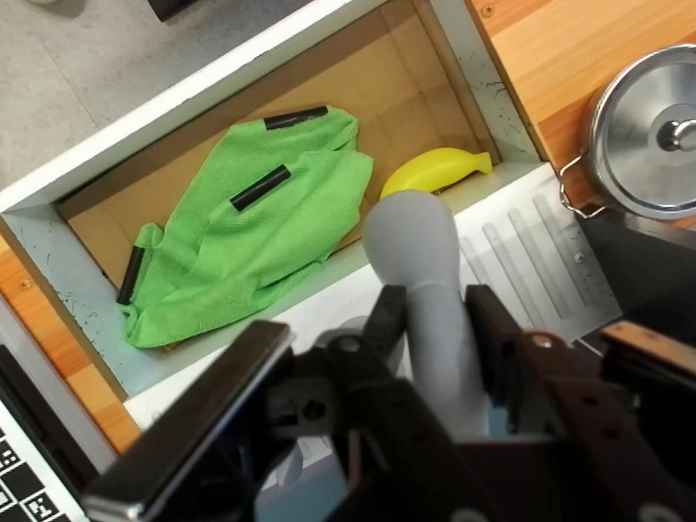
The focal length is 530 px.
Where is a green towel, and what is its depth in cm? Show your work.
Location: (228, 258)
Opposite edges: (142, 347), (348, 114)
Size in the image = sqrt((348 - 142)^2 + (347 - 114)^2) = 311 px
Actual size: about 24.4 cm
Distance = focal length * actual size / size in the image = 530 * 24.4 / 311 = 41.6 cm
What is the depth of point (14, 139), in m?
0.882
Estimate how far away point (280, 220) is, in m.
0.403
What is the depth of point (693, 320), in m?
0.273
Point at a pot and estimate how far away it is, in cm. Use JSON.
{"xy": [669, 138], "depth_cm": 30.3}
